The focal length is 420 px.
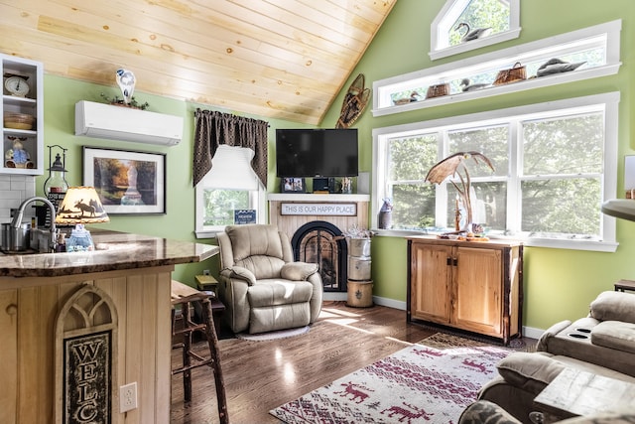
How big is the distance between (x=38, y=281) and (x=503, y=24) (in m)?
4.58

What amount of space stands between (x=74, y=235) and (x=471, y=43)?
417 cm

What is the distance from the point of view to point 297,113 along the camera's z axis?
577 cm

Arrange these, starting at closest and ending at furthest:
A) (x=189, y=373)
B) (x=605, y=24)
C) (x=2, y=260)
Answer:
(x=2, y=260) < (x=189, y=373) < (x=605, y=24)

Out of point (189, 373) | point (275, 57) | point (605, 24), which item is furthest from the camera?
point (275, 57)

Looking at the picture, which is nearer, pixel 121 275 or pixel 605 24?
pixel 121 275

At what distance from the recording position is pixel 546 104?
3.93 m

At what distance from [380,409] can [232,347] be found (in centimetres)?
159

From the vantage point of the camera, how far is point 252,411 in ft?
8.52

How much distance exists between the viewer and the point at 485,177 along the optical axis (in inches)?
175

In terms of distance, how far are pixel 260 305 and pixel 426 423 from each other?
2020 millimetres

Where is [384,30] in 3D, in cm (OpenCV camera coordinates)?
(84, -228, 523)

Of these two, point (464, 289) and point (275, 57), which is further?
point (275, 57)

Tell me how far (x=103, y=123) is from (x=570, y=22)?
14.4ft

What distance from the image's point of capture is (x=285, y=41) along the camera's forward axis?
15.3ft

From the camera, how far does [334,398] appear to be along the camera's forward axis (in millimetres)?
2756

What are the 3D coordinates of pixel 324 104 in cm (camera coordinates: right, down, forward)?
(10, -151, 588)

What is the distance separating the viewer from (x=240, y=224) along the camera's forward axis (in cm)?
524

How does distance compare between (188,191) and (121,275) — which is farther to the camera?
(188,191)

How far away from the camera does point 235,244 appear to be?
459 cm

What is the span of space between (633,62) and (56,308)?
14.5 ft

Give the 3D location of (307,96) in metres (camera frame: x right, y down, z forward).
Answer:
(-0.14, -1.54, 5.58)

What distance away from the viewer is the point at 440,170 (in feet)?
14.6
